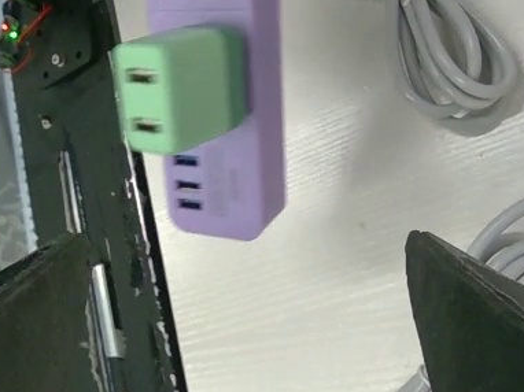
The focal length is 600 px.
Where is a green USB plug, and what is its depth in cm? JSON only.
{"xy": [179, 67], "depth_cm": 19.7}
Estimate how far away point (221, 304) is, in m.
0.393
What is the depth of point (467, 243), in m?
0.315
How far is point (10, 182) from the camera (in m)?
0.514
